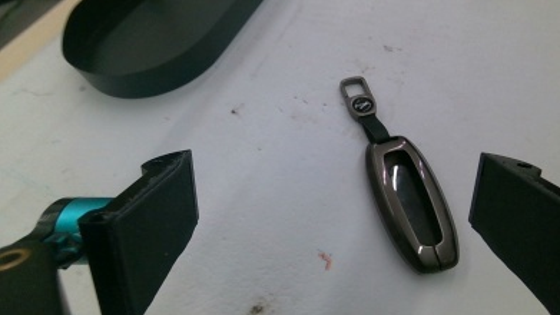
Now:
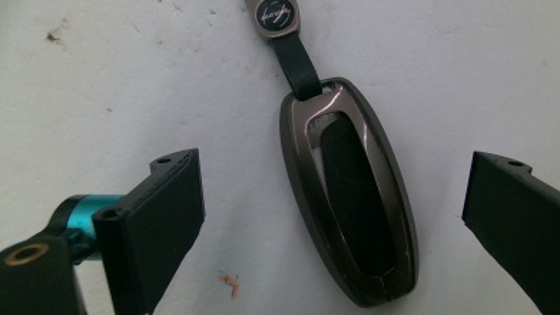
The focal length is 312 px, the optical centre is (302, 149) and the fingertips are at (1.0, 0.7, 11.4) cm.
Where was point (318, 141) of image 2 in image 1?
[390, 167]
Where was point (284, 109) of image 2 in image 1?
[367, 151]
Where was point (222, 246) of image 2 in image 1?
[321, 234]
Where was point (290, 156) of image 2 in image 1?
[371, 176]
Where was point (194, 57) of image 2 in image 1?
[312, 125]
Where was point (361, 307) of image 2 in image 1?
[419, 274]
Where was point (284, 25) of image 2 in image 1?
[367, 109]
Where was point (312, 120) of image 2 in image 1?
[386, 155]
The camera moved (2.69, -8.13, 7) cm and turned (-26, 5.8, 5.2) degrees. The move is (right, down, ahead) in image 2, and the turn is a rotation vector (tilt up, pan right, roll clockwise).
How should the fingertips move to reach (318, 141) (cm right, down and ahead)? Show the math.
In image 1: (390, 167)
Lens distortion: small
With the camera's turn undone = (390, 167) rotated by (26, -5.8, -5.2) degrees = (357, 12)
Parallax in y = 12 - 141 = -129 px
Pixels from centre = 12 - 149 = -137 px
Depth = (focal length × move down - pixels from centre × move ahead) / parallax = (312 × (-8.13) - (-137) × 7) / (-129) = (-2536.56 - (-959)) / (-129) = -1577.56 / (-129) = 12.2 cm
Right of the camera = (x - centre x) × depth / focal length = (318 - 302) × 12.2 / 312 = 0.6 cm
Down from the camera = (y - centre y) × depth / focal length = (141 - 149) × 12.2 / 312 = -0.3 cm
Offset = (right, down, depth) - fingertips = (0.6, -0.3, 12.2) - (1.0, 0.7, 11.4) = (-0.4, -1.0, 0.8) cm
If I closed now, would that point be between the fingertips? maybe
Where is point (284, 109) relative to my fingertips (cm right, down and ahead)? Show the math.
In image 1: (367, 151)
Lens distortion: small
With the camera's turn undone = (367, 151) rotated by (26, -5.8, -5.2) degrees = (332, -5)
Parallax in y = -5 - 109 = -114 px
Pixels from centre = -5 - 149 = -154 px
Depth = (focal length × move down - pixels from centre × move ahead) / parallax = (312 × (-8.13) - (-154) × 7) / (-114) = (-2536.56 - (-1078)) / (-114) = -1458.56 / (-114) = 12.8 cm
Right of the camera = (x - centre x) × depth / focal length = (284 - 302) × 12.8 / 312 = -0.7 cm
Down from the camera = (y - centre y) × depth / focal length = (109 - 149) × 12.8 / 312 = -1.6 cm
Offset = (right, down, depth) - fingertips = (-0.7, -1.6, 12.8) - (1.0, 0.7, 11.4) = (-1.7, -2.3, 1.4) cm
If I closed now, would that point be between the fingertips? no
